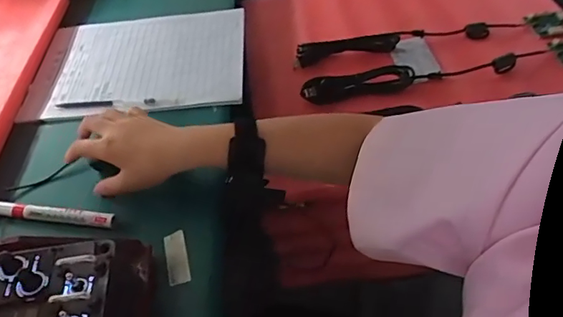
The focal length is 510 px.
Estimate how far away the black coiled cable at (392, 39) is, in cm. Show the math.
Edges: (296, 56), (523, 26)
Real span ≈ 34.5 cm
Span in the image = √((523 − 296)² + (56 − 26)²) = 229 px
Depth = focal length × real span / span in the image = 510 × 34.5 / 229 = 76.8 cm
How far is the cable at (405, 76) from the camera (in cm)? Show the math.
Edges: (299, 92), (547, 52)
Real span ≈ 35.0 cm
Span in the image = √((547 − 299)² + (92 − 52)²) = 251 px
Depth = focal length × real span / span in the image = 510 × 35.0 / 251 = 71.1 cm
